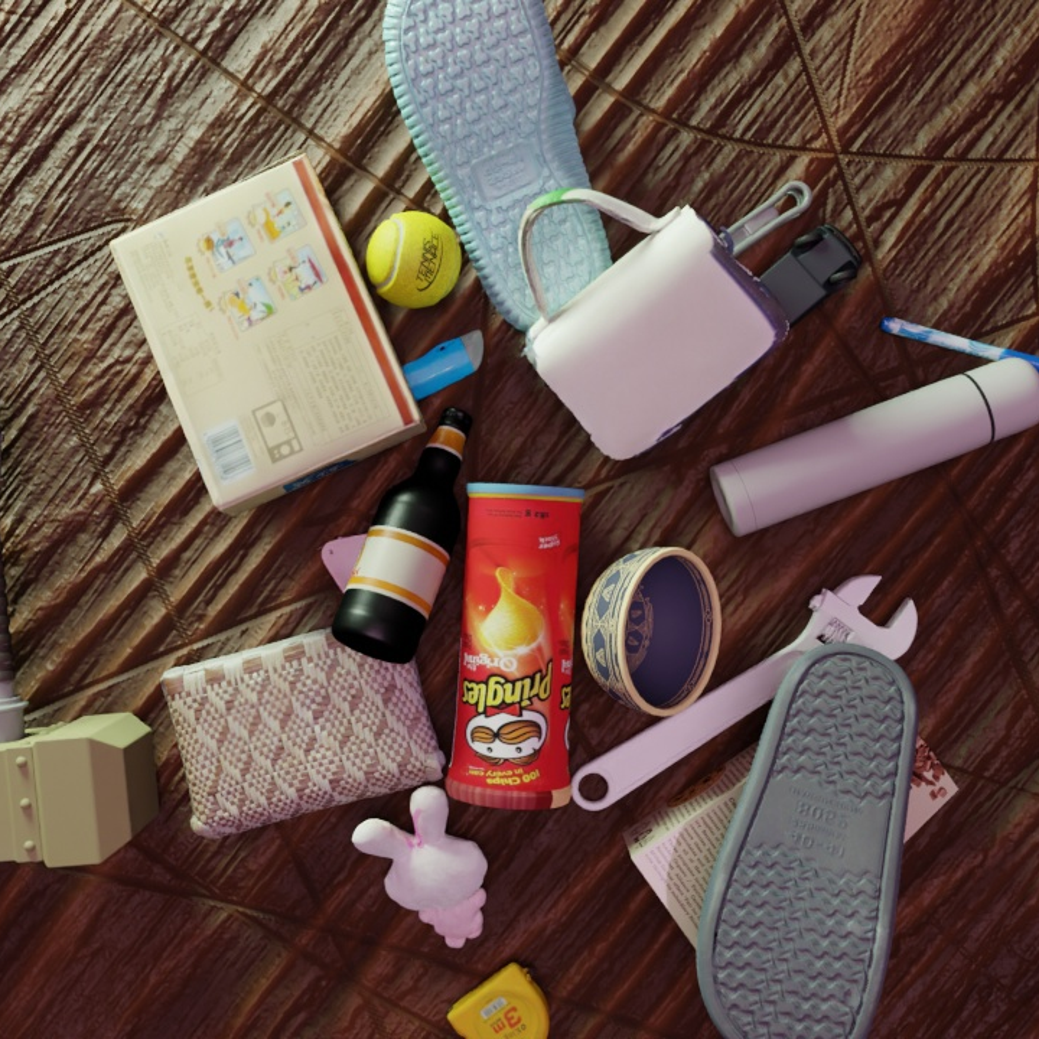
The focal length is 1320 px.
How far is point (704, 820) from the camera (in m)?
0.87
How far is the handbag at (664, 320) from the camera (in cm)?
88.0
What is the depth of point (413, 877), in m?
0.92
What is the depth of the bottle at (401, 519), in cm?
91.2
